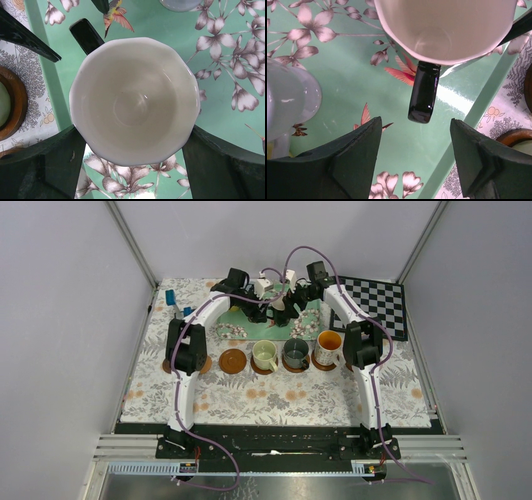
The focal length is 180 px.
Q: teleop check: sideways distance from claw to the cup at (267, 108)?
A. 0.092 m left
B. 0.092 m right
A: A. 0.092 m left
